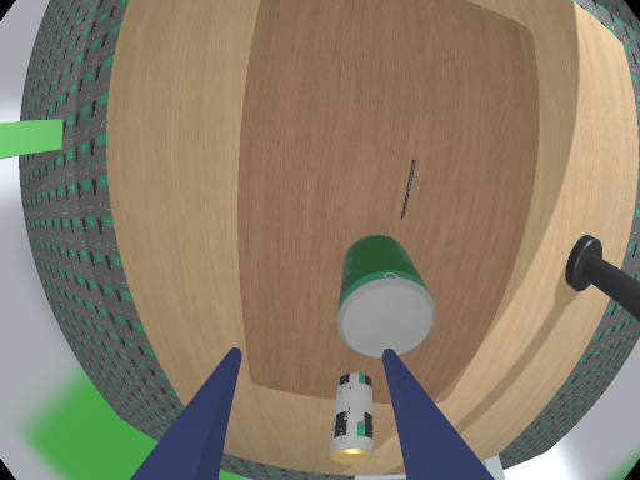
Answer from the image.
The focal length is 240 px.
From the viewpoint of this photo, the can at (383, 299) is 6.1 in away.
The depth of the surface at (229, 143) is 9.6 in.
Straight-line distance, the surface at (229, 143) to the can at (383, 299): 8.9 in.
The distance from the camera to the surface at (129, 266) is 12.8 in.
